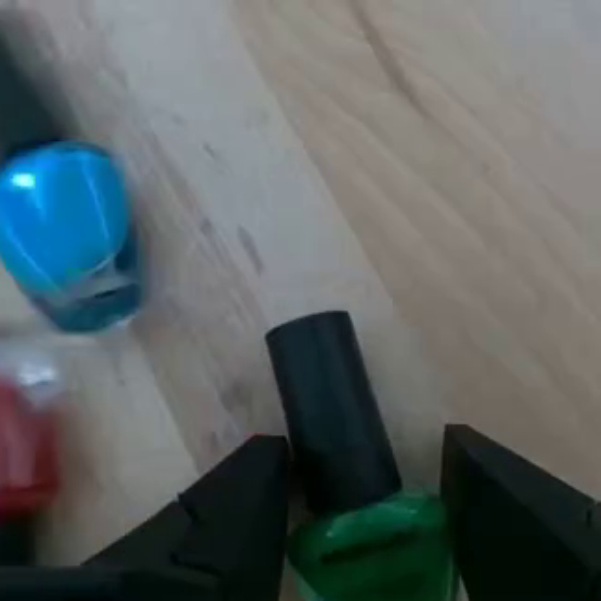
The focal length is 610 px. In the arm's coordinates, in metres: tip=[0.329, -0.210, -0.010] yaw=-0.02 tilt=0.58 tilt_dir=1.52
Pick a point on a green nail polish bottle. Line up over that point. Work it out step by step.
Green nail polish bottle: pixel (358, 557)
Spot straight below the gripper: (363, 446)
Error right in the image: about -0.003 m
Error up in the image: about -0.017 m
Image right, in the arm's axes = (cos(yaw), sin(yaw)) = (cos(-0.02), sin(-0.02)) = (1.000, -0.020)
Image up, in the arm's axes = (-sin(yaw), cos(yaw)) = (0.020, 1.000)
Move = error right * image right + error up * image up = -0.003 * (1.000, -0.020) + (-0.017) * (0.020, 1.000) = (-0.003, -0.017) m
New position = tip + move = (0.329, -0.210) + (-0.003, -0.017) = (0.326, -0.227) m
Length of the move = sqrt((-0.003)^2 + (-0.017)^2) = 0.017 m
Already lined up (within 0.02 m)? 0.017 < 0.02, so yes
